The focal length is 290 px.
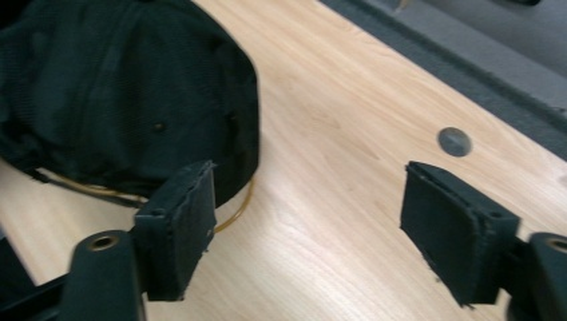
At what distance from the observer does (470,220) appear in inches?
2.65

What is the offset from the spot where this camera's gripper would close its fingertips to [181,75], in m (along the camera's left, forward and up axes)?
(0.071, 0.065, 0.058)

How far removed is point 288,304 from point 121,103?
0.275 m

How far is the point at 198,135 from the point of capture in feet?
0.603

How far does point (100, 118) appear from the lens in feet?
0.516

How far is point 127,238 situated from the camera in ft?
0.214

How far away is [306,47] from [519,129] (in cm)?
110.2

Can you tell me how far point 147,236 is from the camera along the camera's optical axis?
0.065m

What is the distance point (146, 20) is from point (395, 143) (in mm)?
354

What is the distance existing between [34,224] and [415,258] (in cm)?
47.4

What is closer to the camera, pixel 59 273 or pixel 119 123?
pixel 119 123

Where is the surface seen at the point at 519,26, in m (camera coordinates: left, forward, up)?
(-1.138, 1.390, 0.646)

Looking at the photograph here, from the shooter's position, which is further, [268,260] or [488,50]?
[488,50]

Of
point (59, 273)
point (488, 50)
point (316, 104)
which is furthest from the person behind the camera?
point (488, 50)

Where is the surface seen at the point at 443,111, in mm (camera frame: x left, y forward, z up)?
(-247, 445, 75)

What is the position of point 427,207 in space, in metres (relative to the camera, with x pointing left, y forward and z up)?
(-0.042, 0.084, -0.014)

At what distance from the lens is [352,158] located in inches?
16.08

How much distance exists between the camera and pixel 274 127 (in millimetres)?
428

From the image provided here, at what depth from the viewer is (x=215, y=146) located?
192mm

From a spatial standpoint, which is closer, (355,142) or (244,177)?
(244,177)

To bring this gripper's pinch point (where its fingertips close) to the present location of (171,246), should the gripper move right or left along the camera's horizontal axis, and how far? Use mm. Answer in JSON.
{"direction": "left", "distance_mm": 34}

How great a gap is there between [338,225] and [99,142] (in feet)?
0.936

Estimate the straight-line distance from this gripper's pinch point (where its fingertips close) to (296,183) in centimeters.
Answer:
28.0

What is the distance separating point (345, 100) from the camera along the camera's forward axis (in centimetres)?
45.1

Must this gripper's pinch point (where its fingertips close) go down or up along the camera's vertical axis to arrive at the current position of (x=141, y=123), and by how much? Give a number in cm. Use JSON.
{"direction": "up", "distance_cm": 2.8}

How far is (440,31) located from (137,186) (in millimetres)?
1584

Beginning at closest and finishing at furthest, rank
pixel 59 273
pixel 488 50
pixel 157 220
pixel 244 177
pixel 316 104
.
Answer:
pixel 157 220 → pixel 244 177 → pixel 59 273 → pixel 316 104 → pixel 488 50
